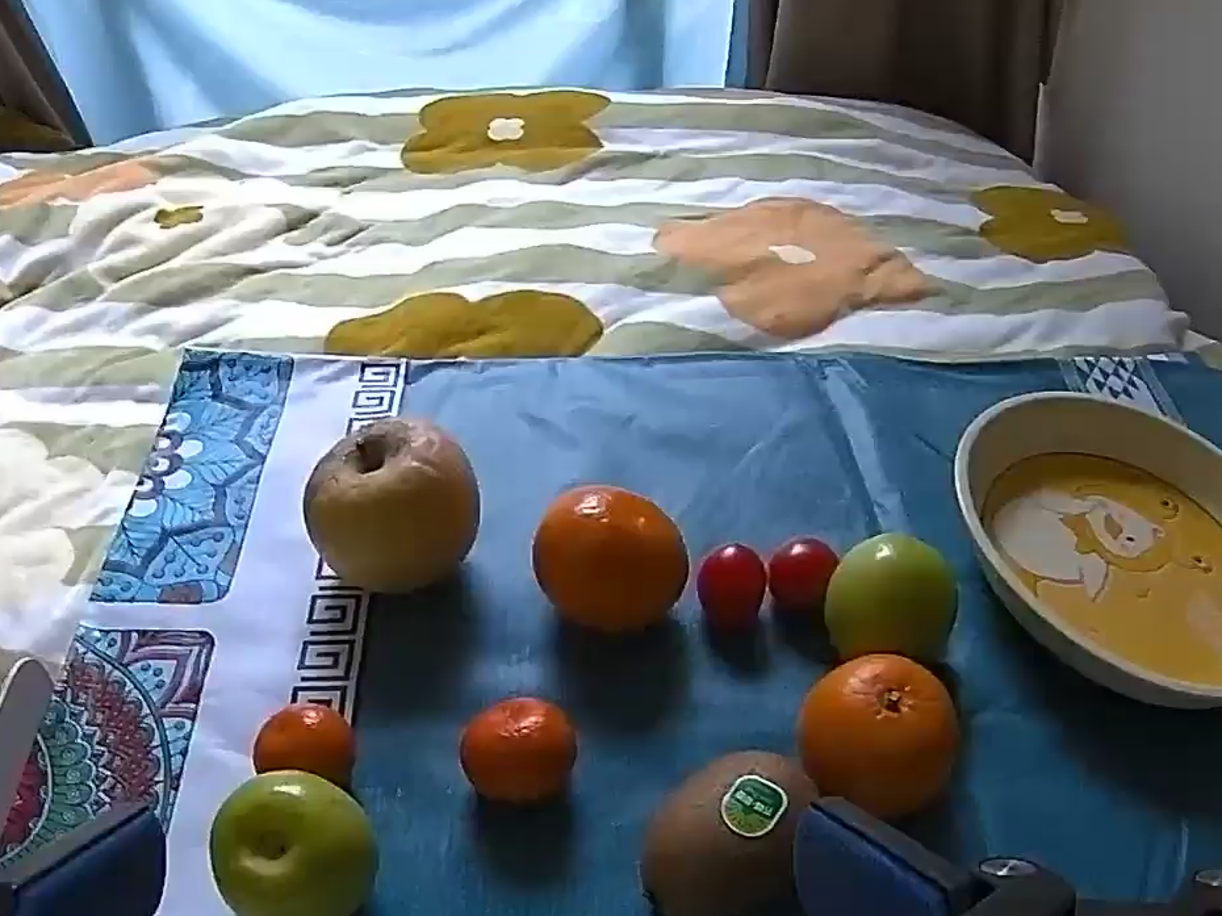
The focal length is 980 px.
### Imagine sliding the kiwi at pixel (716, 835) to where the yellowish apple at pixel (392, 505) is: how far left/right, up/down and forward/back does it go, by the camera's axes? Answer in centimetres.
Left: 10.8 cm, up: 10.9 cm and forward: 8.8 cm.

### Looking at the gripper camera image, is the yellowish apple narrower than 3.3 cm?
No.

